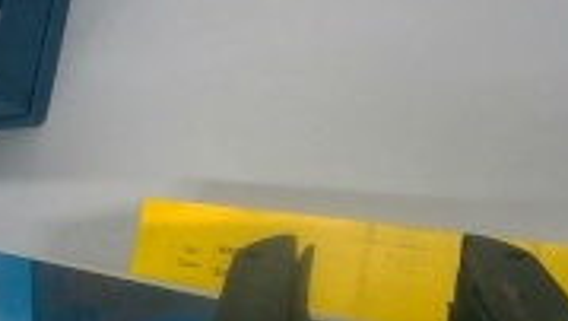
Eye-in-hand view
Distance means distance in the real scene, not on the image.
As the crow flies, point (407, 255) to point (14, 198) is 15.8 cm.
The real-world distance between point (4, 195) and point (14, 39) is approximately 5.4 cm.
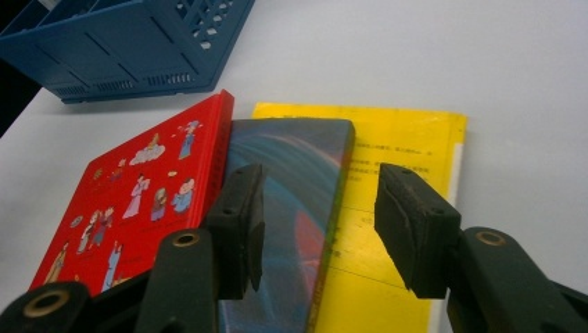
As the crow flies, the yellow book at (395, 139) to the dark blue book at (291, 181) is 6.6 cm.
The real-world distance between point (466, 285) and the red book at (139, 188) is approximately 20.3 cm.
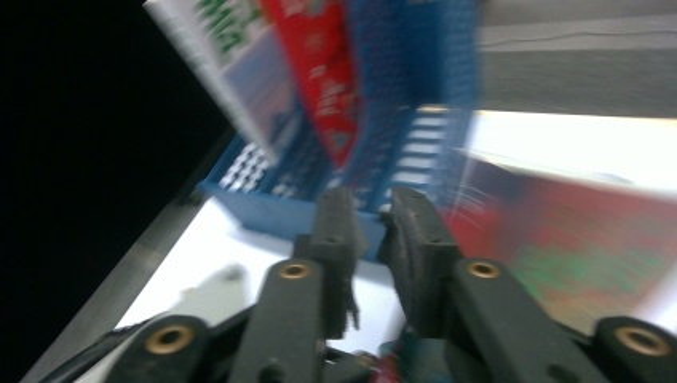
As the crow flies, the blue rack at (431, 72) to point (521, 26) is 143.3 cm.
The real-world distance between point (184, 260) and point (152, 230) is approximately 91.2 cm.
